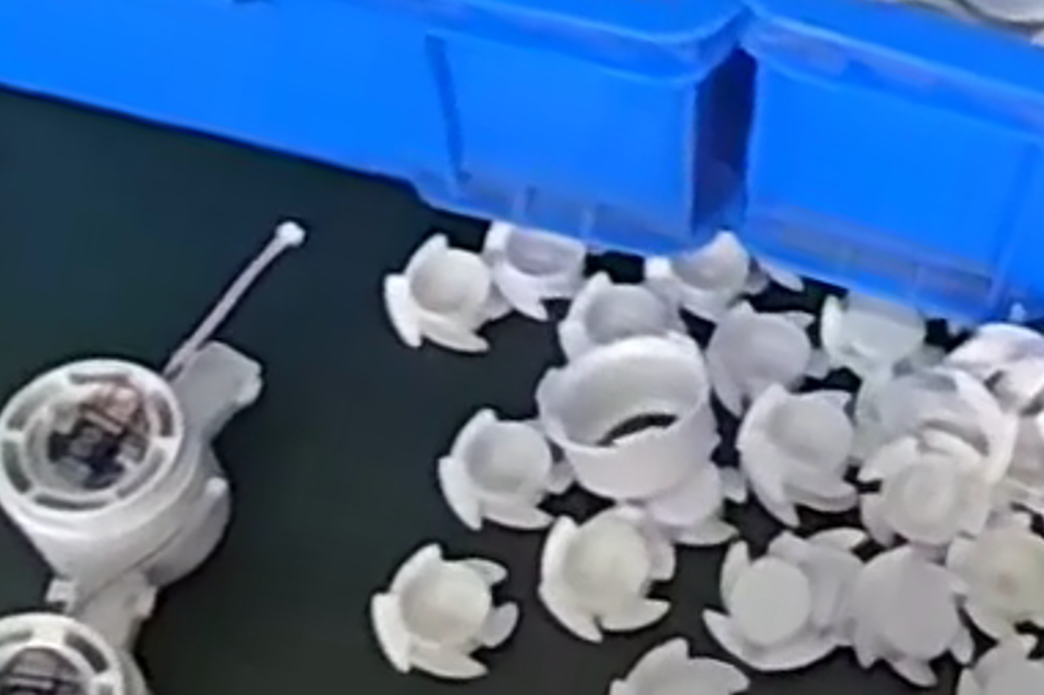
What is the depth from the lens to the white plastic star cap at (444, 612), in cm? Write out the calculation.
Edge pixels: (369, 612), (518, 612)
True size across the view ~ 4.6 cm
Apparent size = 518 - 369 = 149 px
Focal length ~ 1620 px
Distance = focal length * true size / apparent size = 1620 * 4.6 / 149 = 50.0 cm
